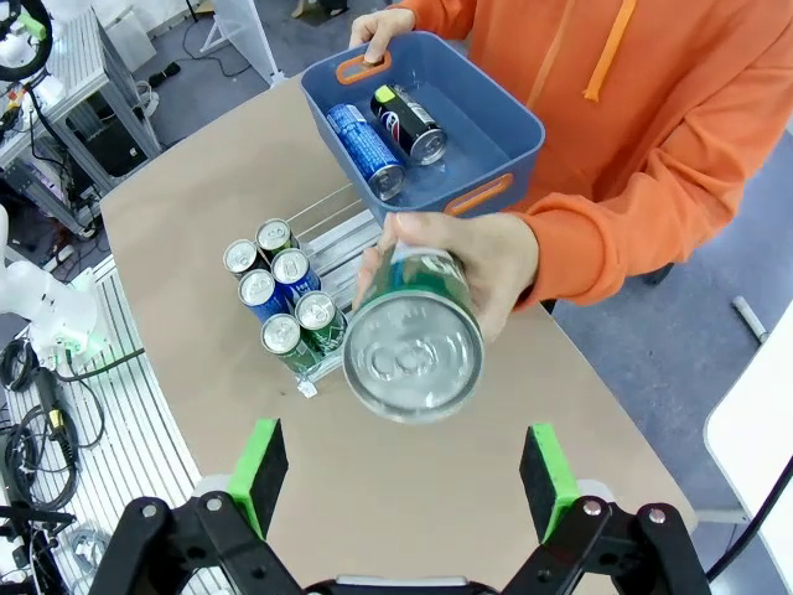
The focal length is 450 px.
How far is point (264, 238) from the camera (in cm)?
61.7
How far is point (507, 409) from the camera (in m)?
0.630
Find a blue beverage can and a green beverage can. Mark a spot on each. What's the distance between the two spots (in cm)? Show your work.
Blue beverage can: at (293, 273), depth ≈ 57.5 cm
Green beverage can: at (281, 335), depth ≈ 54.5 cm
Offset in the image plane ≈ 8.0 cm
Depth offset = 57.5 - 54.5 = 3.0 cm
Total distance = sqrt(offset in the image plane^2 + depth offset^2) = sqrt(8.0^2 + 3.0^2) = 8.5 cm
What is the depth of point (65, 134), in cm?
137.0
